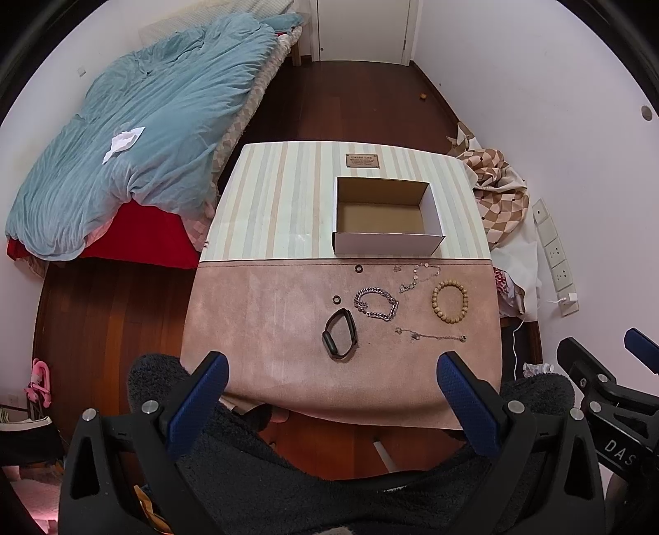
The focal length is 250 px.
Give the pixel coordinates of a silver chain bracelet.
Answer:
(377, 305)

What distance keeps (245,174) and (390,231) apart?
0.348 meters

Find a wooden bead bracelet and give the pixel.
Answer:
(450,301)

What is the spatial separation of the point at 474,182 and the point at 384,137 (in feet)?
2.644

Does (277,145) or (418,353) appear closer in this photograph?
(418,353)

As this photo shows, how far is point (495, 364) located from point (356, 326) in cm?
26.5

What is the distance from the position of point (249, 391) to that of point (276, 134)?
135.2 centimetres

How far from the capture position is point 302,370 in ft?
1.205

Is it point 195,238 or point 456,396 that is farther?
point 195,238

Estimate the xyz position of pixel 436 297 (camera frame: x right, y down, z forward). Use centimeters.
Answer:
(18.1, 3.2, 40.9)

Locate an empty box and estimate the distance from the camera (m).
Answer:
[387,243], 0.398 m

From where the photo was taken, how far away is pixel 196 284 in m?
0.421

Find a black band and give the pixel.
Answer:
(340, 334)

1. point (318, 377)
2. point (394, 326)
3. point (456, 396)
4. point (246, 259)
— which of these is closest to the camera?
point (456, 396)

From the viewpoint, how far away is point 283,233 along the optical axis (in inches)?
18.09

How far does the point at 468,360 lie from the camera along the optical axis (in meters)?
0.366

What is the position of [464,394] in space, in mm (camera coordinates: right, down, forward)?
(51, 44, 80)

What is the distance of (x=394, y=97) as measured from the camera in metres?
1.428

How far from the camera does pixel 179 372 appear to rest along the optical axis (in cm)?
34.8

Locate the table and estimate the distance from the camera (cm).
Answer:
[255,313], 40.2 cm

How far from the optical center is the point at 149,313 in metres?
0.852

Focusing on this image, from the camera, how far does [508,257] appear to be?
732 millimetres
